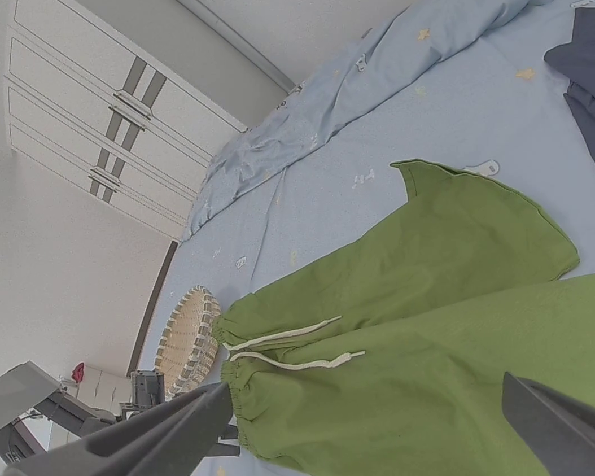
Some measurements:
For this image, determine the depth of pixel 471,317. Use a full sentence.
Pixel 471,317 lies at roughly 7.6 inches from the camera.
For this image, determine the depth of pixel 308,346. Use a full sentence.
Pixel 308,346 lies at roughly 14.6 inches from the camera.
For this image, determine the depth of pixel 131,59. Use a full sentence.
Pixel 131,59 lies at roughly 46.9 inches from the camera.
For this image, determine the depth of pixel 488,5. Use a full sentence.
Pixel 488,5 lies at roughly 15.7 inches from the camera.
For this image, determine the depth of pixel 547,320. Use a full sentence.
Pixel 547,320 lies at roughly 5.9 inches from the camera.
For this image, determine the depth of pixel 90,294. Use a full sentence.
Pixel 90,294 lies at roughly 100.6 inches from the camera.
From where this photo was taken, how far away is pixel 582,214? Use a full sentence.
In camera coordinates, pixel 582,214 has a depth of 7.9 inches.
